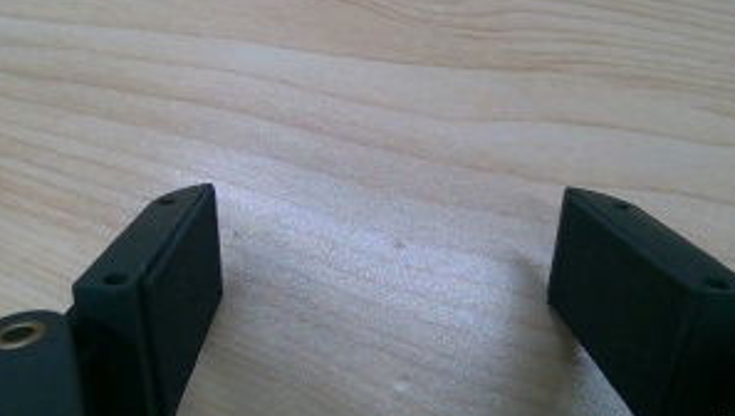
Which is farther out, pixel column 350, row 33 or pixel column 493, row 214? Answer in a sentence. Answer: Pixel column 350, row 33 is more distant.
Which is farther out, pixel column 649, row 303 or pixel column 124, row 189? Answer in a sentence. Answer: Pixel column 124, row 189 is more distant.
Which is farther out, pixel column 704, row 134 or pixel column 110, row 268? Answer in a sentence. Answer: Pixel column 704, row 134 is more distant.
